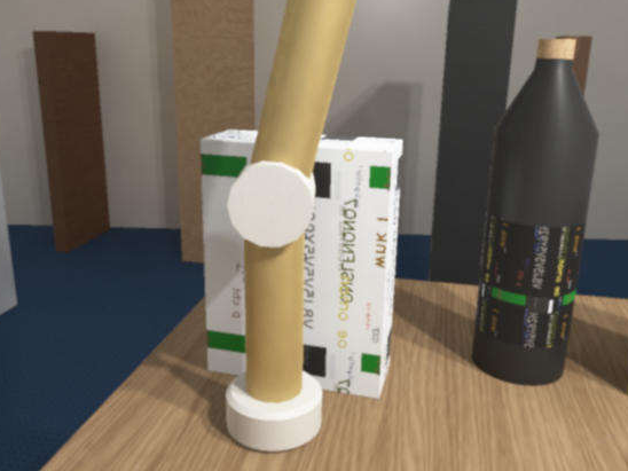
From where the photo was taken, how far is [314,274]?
52.6 cm

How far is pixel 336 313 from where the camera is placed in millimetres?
531

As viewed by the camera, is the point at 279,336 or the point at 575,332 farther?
the point at 575,332

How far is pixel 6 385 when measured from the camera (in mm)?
2080

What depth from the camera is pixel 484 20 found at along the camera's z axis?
138.2 cm

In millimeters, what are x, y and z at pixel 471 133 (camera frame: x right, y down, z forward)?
(382, -248, 1462)

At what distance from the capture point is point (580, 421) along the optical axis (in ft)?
1.703

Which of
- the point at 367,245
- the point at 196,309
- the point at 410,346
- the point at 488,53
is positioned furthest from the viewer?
the point at 488,53

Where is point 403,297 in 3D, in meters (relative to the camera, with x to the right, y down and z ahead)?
(0.113, 0.077, 0.762)

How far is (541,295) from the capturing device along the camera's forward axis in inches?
21.36

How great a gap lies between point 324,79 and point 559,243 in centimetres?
26.6

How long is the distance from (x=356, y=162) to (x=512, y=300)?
0.653 feet

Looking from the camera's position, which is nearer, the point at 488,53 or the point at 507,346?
the point at 507,346

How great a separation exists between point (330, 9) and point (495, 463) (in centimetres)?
35.2

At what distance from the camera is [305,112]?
40.7 centimetres

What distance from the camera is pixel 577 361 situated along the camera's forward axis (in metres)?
0.616

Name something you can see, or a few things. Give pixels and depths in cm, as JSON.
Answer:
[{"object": "bottle", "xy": [535, 224], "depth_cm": 52.5}]

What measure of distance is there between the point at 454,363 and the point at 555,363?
0.094 metres
